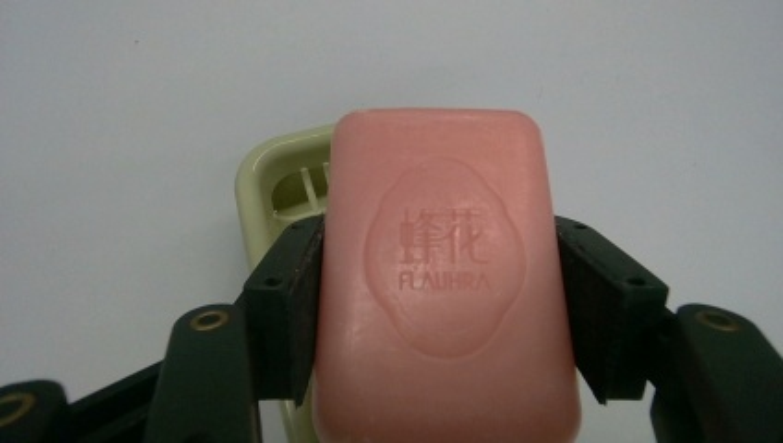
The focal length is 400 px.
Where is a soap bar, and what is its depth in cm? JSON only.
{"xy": [444, 359], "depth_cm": 7.0}
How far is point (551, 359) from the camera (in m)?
0.07
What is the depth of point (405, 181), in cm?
8.0
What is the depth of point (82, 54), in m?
0.20
